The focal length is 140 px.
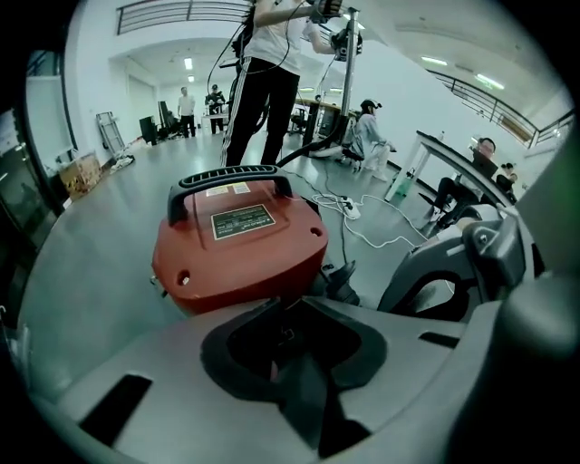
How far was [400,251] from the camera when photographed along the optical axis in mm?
778

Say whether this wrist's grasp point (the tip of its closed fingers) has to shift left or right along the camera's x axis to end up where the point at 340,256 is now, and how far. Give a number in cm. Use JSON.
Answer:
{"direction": "right", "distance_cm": 25.8}

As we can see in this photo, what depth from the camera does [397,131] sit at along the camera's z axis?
2504 millimetres

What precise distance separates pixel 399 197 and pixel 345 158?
36.81 inches

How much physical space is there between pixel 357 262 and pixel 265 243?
68.9 centimetres

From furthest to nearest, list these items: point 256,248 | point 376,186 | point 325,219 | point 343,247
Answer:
1. point 376,186
2. point 325,219
3. point 343,247
4. point 256,248

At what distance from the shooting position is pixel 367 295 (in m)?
0.549

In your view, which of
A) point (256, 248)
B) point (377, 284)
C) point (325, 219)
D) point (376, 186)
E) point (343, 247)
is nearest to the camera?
point (256, 248)

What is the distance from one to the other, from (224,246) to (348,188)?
1.427 m

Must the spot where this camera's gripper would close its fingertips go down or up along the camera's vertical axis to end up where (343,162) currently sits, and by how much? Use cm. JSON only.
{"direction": "up", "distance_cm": 114.0}

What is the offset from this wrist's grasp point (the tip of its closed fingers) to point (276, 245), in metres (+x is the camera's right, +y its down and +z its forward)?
(-0.020, -0.040, 0.017)

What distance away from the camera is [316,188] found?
1.185 m

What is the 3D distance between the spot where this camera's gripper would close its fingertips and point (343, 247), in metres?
0.693

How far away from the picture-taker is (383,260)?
0.707 m

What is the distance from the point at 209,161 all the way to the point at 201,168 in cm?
22.2

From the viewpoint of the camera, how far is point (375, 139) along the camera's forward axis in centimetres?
143.9

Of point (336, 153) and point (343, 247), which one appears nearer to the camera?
point (343, 247)

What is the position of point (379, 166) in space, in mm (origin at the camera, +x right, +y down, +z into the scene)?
(1348, -978, 1742)

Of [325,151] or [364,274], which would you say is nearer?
[364,274]

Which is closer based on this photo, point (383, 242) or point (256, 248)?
point (256, 248)

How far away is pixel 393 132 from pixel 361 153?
252.2 cm

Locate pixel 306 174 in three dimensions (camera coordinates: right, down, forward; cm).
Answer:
(17.9, -60.6, 139.8)

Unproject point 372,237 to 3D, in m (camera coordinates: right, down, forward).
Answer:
(0.553, 0.047, 0.832)

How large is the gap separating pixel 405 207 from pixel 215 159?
7.823ft

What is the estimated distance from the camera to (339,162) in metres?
1.958

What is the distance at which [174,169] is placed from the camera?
1237 millimetres

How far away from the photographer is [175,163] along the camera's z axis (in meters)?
1.365
